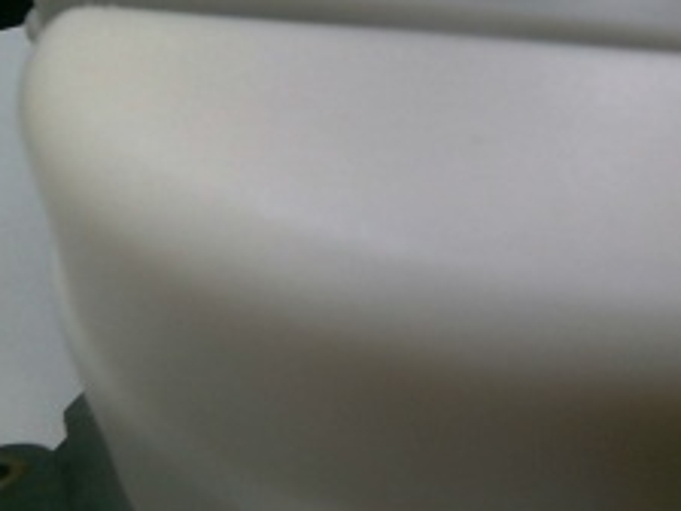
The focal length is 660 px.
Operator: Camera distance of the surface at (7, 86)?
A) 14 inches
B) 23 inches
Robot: A) 14 inches
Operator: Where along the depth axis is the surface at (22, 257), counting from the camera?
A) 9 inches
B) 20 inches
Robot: A) 9 inches
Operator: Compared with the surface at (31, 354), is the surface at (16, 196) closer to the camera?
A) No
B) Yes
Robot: A) No
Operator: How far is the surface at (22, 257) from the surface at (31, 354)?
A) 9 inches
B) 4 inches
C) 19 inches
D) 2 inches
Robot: D) 2 inches
